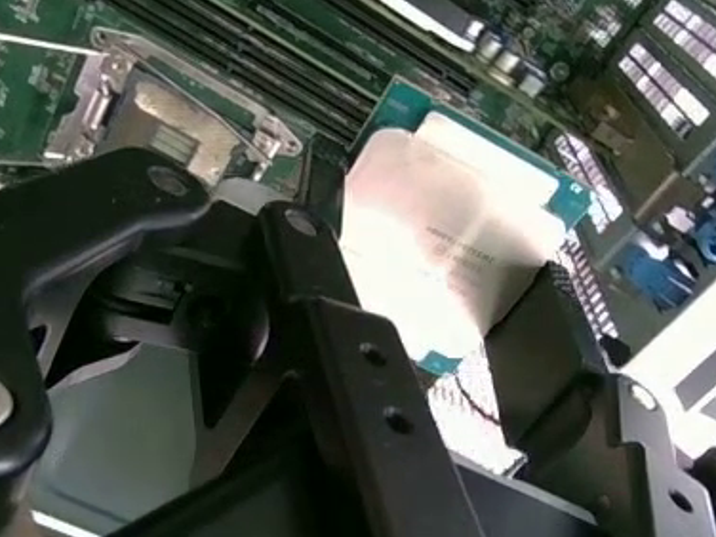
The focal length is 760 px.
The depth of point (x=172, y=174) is 11.2 cm.
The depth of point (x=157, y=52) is 32.8 cm.
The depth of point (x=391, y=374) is 8.7 cm.
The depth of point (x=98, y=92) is 33.1 cm.
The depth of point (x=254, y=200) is 12.8 cm.
